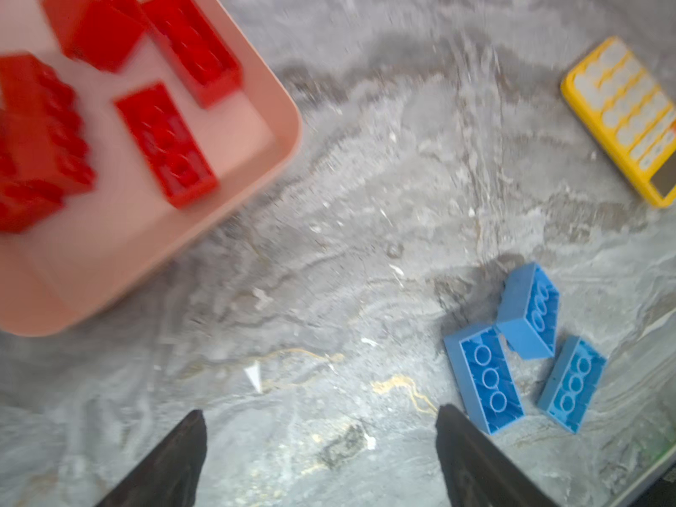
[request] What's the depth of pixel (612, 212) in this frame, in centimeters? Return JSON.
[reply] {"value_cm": 27.8}
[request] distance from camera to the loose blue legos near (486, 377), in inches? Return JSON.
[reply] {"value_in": 8.3}
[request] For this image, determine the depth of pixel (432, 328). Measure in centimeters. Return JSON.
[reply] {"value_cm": 22.2}
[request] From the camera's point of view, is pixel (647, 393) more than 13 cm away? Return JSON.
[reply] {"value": true}
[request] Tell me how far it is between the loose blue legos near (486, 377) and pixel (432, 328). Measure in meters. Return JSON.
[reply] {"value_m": 0.048}
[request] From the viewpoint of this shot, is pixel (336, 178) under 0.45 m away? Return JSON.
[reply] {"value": true}
